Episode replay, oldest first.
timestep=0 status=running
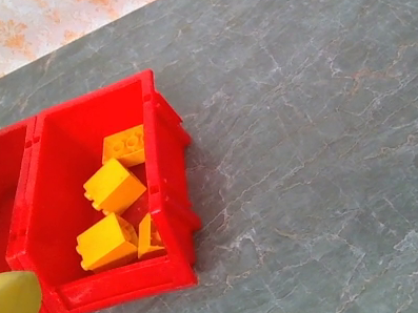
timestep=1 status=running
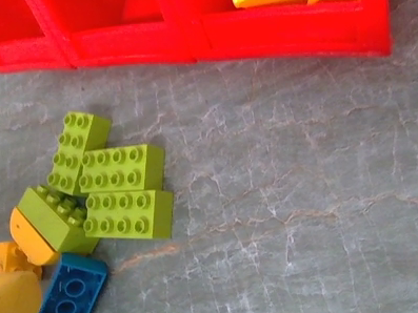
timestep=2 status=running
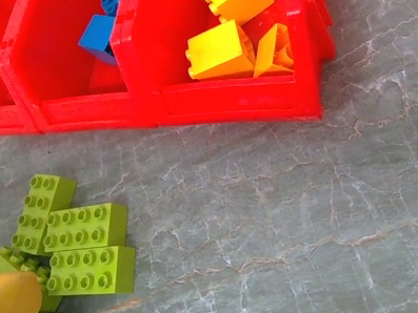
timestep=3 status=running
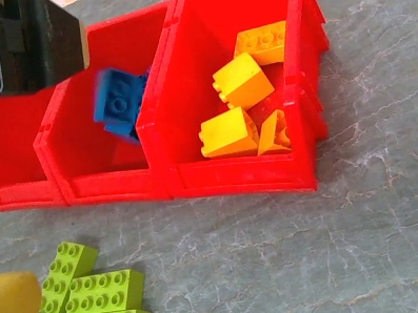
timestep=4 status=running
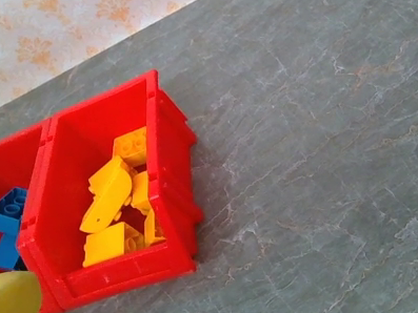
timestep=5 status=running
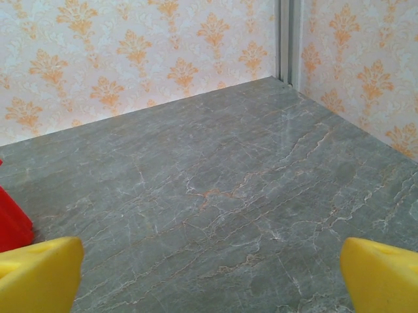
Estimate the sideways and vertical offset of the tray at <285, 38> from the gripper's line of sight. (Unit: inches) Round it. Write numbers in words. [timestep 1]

One inch right, one inch up

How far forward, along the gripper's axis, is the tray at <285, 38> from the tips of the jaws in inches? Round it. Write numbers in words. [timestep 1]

Six inches

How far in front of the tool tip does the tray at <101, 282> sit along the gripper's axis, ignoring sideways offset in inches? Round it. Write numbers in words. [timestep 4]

Seven inches

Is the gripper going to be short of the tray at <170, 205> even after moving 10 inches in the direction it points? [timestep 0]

No

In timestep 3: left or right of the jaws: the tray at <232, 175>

Left

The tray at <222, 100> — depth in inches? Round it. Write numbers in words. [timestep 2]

Ten inches

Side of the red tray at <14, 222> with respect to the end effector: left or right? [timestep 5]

Left

